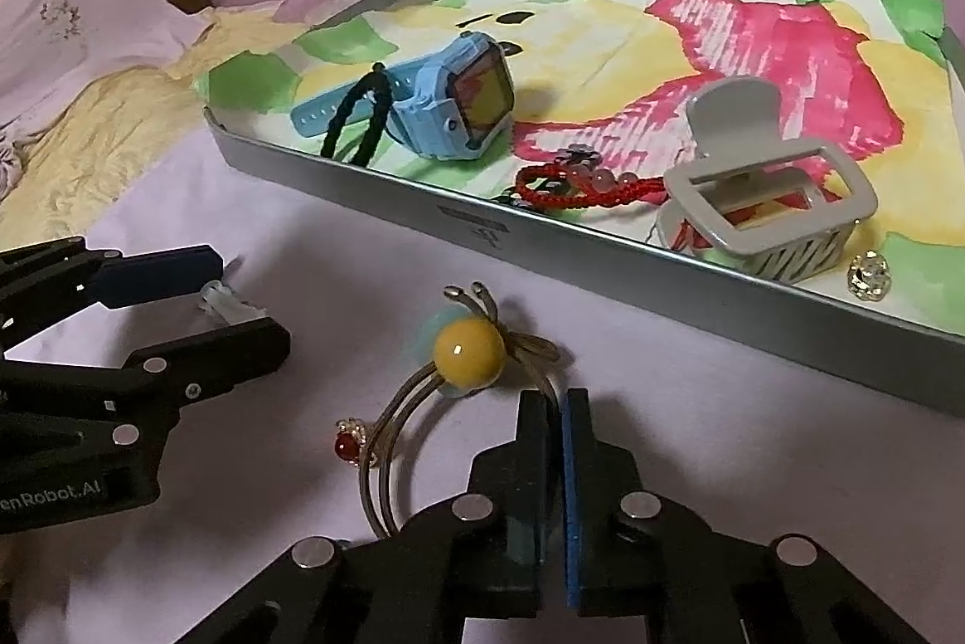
Query: If the grey tray located at [951, 373] were pushed to the right in the image, would it end up nearer the photo's centre?
Result: no
Query: Which way should the grey tray located at [951, 373] slide to get farther from the centre of the photo, right or left?
Result: right
